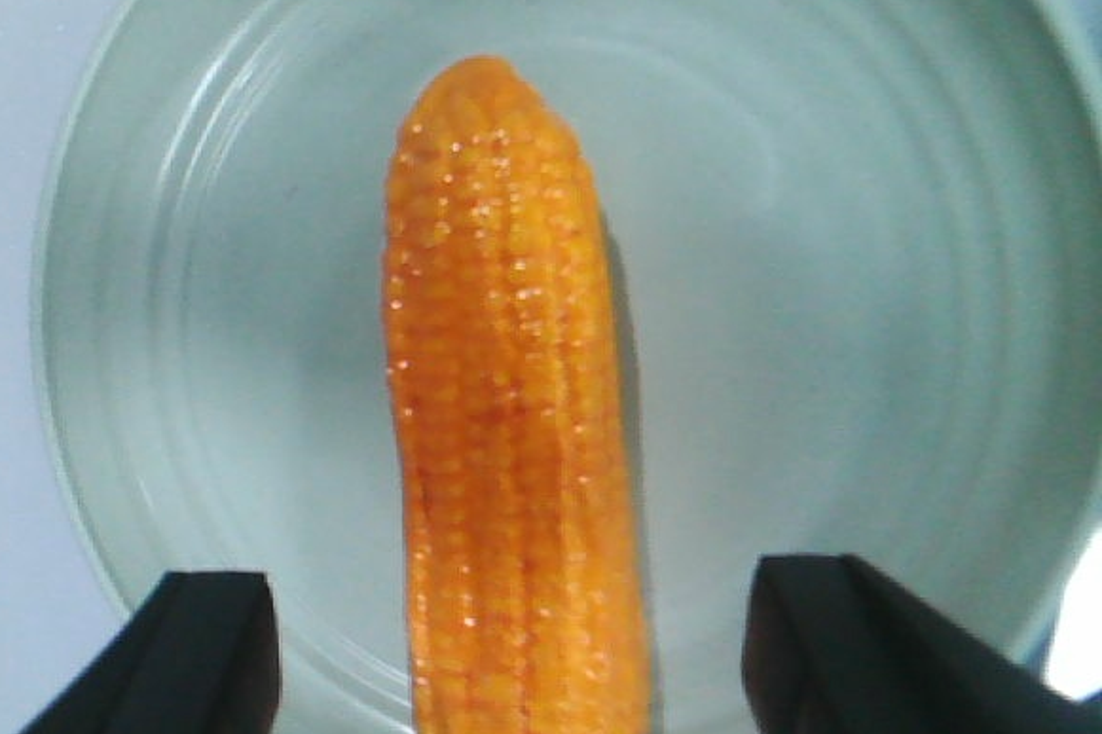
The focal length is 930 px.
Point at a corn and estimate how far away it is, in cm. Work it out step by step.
Location: (514, 458)
Endpoints: (399, 450), (622, 433)
Size in the image = √((622 − 399)² + (450 − 433)²) = 224 px
Physical size ≈ 3.8 cm
Depth = focal length × physical size / size in the image = 930 × 3.8 / 224 = 15.8 cm
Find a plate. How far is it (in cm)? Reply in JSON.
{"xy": [875, 287], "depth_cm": 16.7}
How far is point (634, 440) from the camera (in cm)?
18.2
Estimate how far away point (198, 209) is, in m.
0.197
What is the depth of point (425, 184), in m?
0.156
